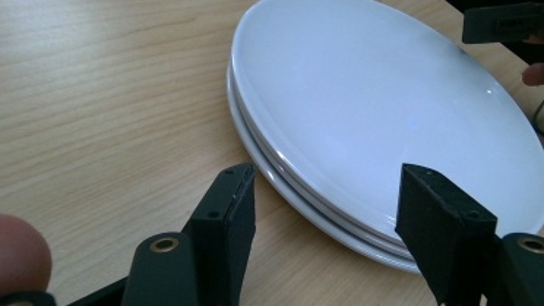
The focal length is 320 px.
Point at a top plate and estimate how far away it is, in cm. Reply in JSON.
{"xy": [369, 98], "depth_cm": 20.5}
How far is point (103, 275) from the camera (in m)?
0.112
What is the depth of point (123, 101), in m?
0.156
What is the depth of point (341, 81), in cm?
20.2
